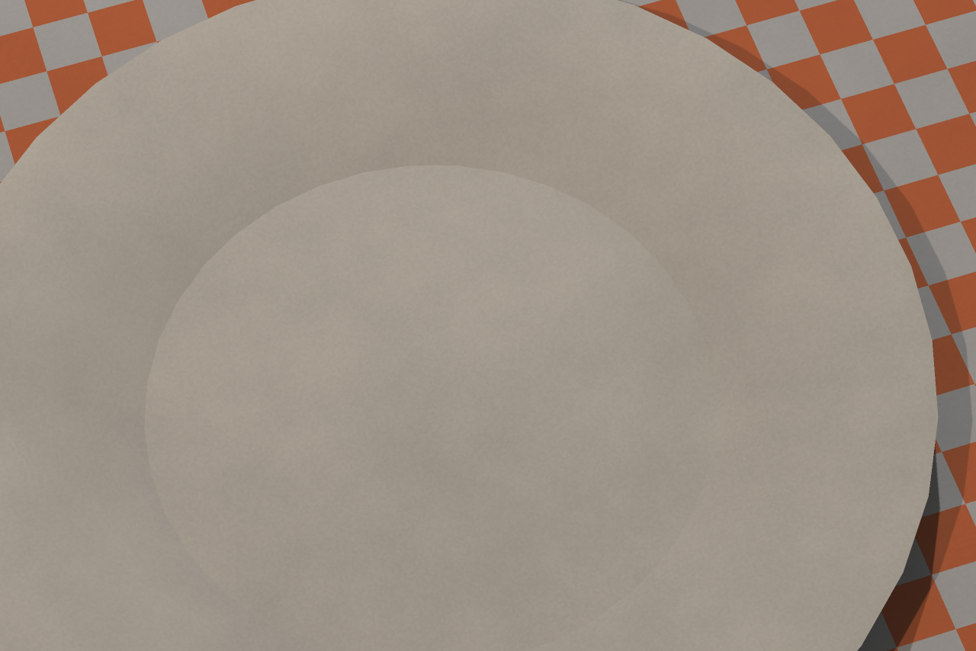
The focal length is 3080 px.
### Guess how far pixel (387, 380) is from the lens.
66.0 cm

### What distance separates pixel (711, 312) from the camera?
66.6 cm

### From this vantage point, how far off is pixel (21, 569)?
62.8 cm

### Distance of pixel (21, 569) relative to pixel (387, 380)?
8.9 cm

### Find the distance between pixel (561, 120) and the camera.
68.7 cm

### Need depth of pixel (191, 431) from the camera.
65.4 cm

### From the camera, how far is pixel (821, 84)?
70.2 cm

